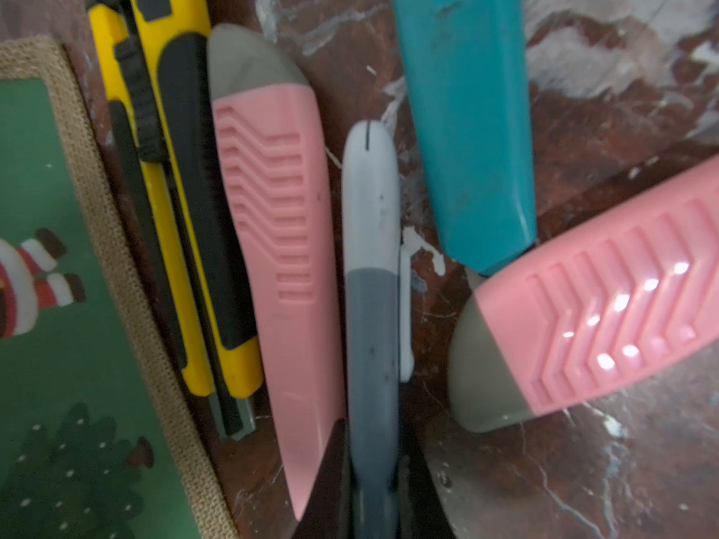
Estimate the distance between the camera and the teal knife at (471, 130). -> around 6.8 centimeters
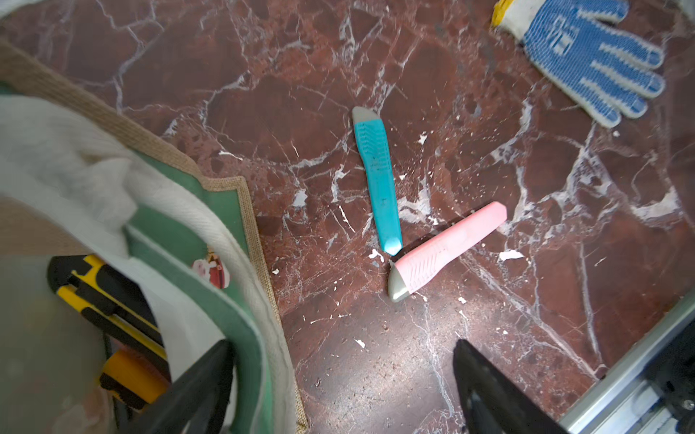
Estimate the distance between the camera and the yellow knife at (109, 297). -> around 20.4 centimeters
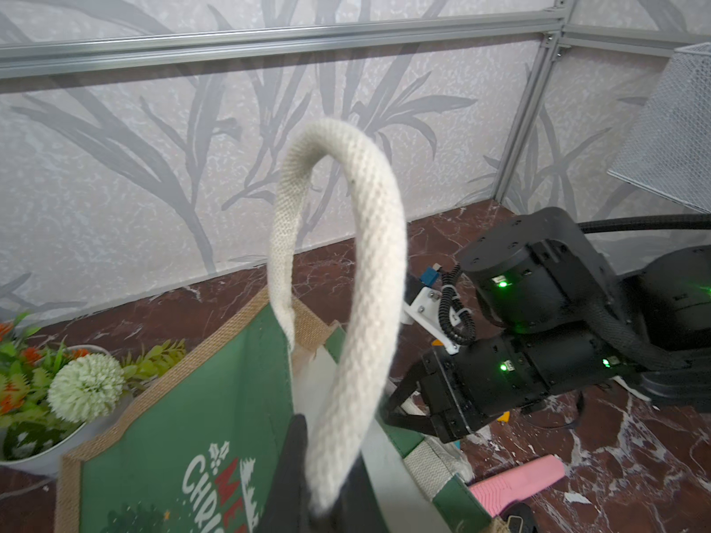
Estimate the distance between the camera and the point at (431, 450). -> around 29.6 centimeters
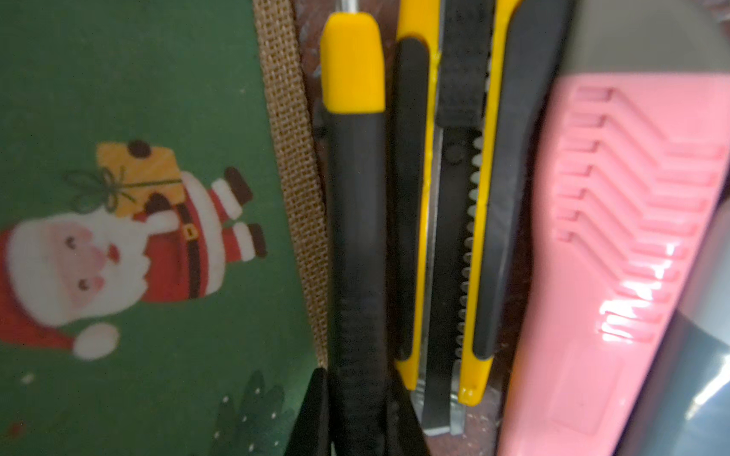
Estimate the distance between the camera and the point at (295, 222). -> around 10.3 centimeters
